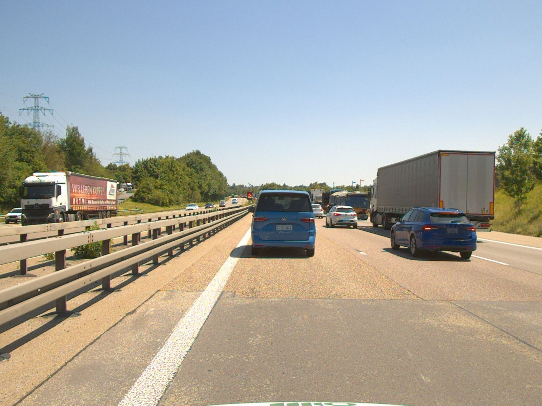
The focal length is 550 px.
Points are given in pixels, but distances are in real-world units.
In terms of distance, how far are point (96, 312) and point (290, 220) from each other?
816 cm

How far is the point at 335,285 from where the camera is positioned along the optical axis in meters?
10.3

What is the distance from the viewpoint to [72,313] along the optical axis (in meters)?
7.31

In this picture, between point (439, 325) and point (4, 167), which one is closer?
point (439, 325)

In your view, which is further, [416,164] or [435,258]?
[416,164]

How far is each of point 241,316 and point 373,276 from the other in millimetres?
4885

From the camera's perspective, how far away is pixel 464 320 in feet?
23.8

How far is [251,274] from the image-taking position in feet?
38.5

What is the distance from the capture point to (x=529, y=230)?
32.6 m

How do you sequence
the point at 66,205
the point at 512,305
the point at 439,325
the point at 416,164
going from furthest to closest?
the point at 66,205 > the point at 416,164 > the point at 512,305 > the point at 439,325

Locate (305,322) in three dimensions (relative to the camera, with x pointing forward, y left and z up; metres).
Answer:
(6.93, -0.44, -1.45)

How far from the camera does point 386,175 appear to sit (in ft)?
115

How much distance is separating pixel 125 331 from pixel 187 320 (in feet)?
2.82

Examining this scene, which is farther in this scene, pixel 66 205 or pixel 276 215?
pixel 66 205

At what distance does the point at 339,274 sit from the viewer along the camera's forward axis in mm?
12062

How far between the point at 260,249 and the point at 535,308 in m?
8.82

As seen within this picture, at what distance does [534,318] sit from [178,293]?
216 inches

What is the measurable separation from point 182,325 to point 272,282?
3998mm

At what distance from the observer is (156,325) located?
6825 millimetres

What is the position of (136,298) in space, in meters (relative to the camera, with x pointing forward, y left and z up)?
(8.71, 2.14, -1.44)

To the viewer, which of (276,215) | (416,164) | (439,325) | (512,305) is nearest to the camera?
(439,325)

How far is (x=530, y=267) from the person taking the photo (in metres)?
13.9

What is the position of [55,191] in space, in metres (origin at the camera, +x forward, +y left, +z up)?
(42.84, 16.69, 0.86)
